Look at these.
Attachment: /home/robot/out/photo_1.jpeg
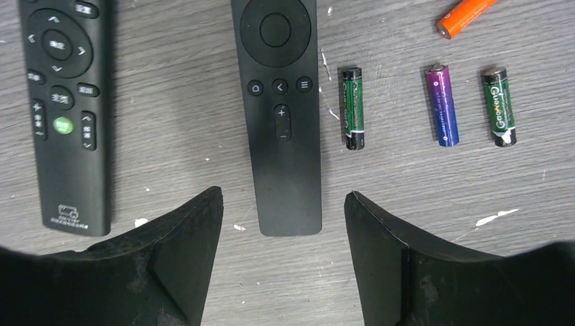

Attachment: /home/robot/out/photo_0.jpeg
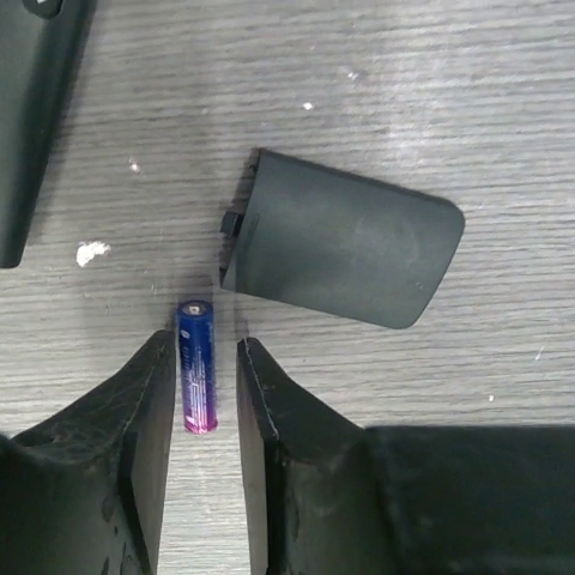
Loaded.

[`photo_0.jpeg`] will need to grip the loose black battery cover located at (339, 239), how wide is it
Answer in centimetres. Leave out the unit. 3.8
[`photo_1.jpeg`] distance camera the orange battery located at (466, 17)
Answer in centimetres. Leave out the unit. 13.3
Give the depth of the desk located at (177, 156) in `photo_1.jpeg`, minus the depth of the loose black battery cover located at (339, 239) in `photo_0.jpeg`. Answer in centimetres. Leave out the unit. 4.1
